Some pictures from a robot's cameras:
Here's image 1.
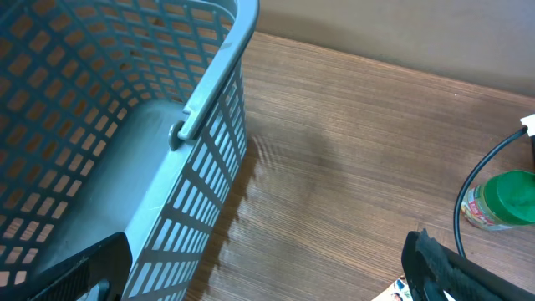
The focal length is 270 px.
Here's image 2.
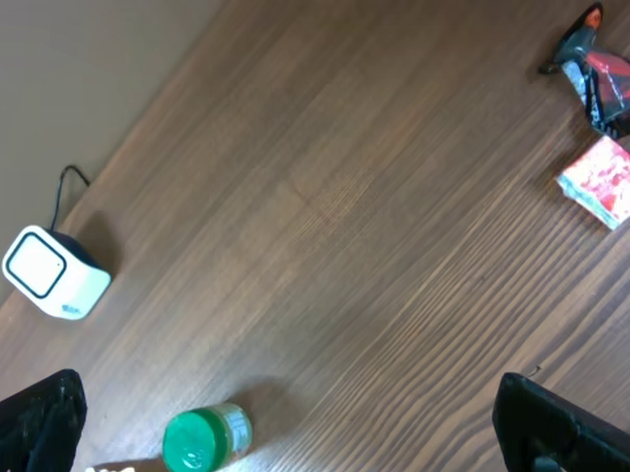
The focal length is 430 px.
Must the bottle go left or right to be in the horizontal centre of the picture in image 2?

right

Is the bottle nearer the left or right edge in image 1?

right

